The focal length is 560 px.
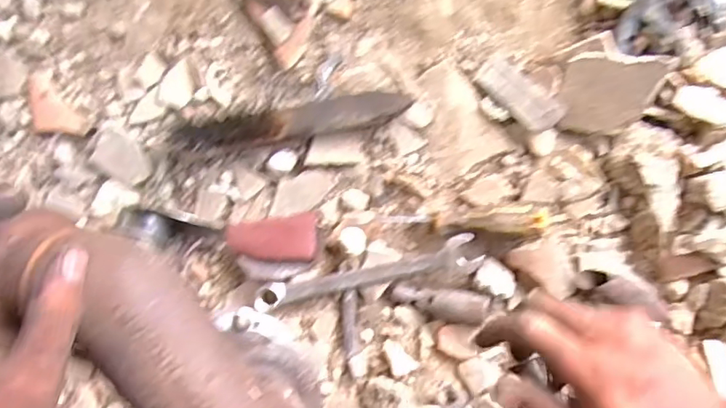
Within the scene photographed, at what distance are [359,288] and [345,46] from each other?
0.234 m

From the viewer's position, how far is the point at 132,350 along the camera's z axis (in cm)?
27.0

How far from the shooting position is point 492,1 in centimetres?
53.0

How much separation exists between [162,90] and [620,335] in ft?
1.520

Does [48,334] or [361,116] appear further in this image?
[361,116]

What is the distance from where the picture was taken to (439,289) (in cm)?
52.4

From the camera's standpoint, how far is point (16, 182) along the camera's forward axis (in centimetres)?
57.4

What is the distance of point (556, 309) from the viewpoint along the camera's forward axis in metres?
0.328

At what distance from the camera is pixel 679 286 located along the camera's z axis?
0.491m

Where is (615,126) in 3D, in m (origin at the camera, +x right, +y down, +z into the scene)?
(0.218, -0.066, 0.482)

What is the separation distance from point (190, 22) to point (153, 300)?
36.7 centimetres

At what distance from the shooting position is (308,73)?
553mm

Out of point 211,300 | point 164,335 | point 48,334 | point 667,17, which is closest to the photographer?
point 48,334

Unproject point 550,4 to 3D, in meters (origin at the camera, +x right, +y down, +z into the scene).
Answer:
(0.173, -0.184, 0.521)

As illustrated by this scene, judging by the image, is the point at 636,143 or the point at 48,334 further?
the point at 636,143

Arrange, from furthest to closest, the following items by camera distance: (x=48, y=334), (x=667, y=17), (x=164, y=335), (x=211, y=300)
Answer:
(x=211, y=300) > (x=667, y=17) > (x=164, y=335) > (x=48, y=334)

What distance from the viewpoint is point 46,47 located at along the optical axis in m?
0.592

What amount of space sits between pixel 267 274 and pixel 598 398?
0.320 meters

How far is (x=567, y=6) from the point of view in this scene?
20.33 inches

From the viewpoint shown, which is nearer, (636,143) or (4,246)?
(4,246)

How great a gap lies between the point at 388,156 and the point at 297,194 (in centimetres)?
9.5

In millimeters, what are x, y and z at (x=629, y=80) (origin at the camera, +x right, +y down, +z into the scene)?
(222, -103, 467)

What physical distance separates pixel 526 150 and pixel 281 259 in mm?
247
